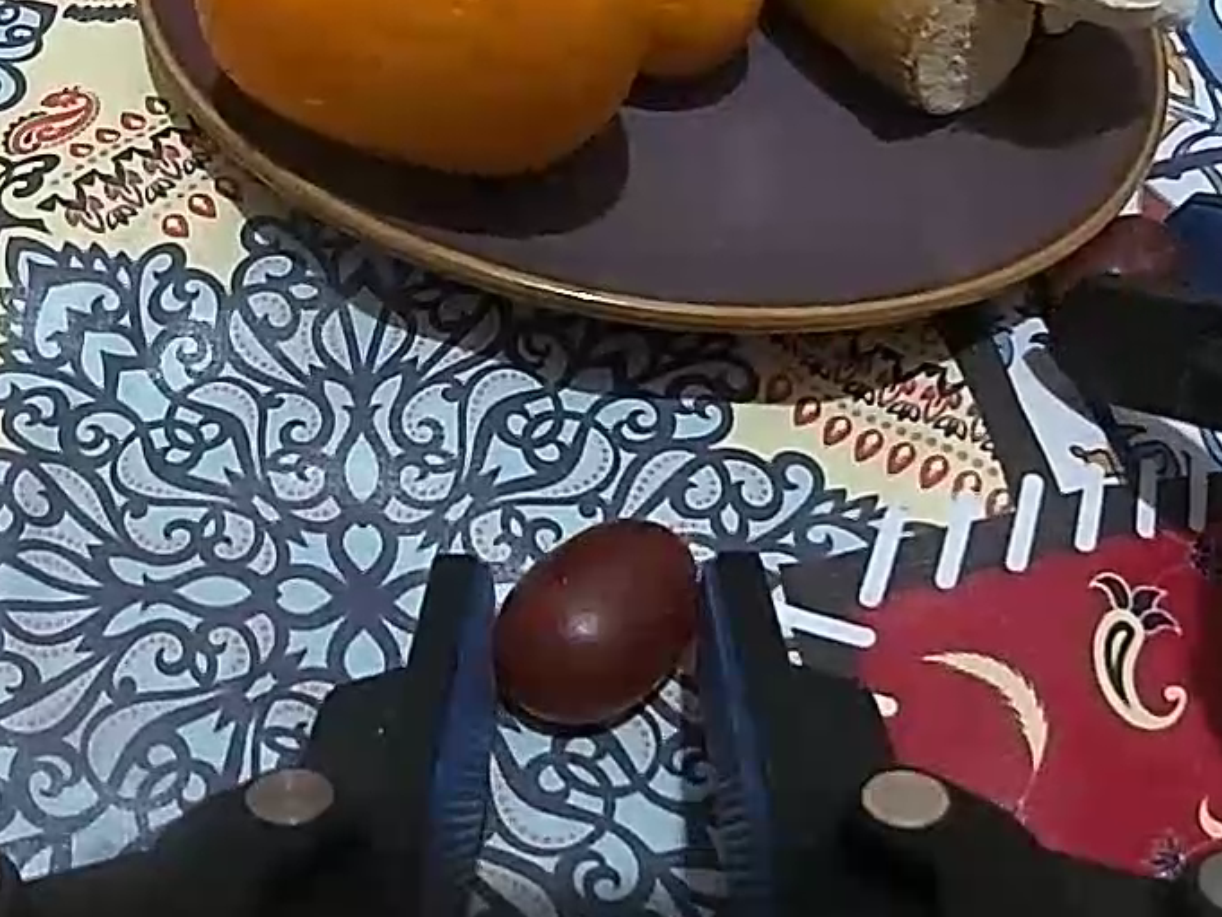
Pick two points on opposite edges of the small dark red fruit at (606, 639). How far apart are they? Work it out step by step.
Real size ≈ 2.0 cm
Edge pixels: (544, 560), (652, 696)
Apparent size = √((652 − 544)² + (696 − 560)²) = 174 px
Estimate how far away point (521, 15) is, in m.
0.128
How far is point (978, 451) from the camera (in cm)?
14.8
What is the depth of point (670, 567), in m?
0.124
